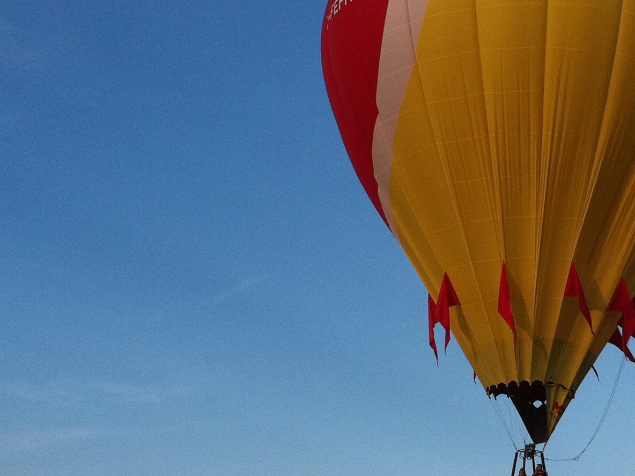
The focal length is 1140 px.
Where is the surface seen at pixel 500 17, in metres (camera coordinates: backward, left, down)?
(-25.70, -4.10, -4.94)

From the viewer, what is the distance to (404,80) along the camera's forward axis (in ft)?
88.6

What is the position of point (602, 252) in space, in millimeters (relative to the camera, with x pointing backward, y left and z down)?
(-26296, -6659, 318)

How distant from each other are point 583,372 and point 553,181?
4.64 metres

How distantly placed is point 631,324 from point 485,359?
363cm

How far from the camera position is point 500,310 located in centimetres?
2560

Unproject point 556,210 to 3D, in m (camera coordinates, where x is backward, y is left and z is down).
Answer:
(-25.80, -5.46, -0.64)

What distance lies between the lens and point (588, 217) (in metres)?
25.9

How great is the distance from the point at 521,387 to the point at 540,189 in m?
4.58

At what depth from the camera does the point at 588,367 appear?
2665 cm

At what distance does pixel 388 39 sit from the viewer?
2729cm

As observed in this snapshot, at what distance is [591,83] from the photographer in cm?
2544

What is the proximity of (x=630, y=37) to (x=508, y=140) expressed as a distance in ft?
11.7

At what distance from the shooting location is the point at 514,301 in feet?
85.2

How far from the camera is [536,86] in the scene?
2553 centimetres

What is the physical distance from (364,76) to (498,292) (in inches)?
246

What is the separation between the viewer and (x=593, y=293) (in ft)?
86.1

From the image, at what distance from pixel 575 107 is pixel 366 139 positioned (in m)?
5.61
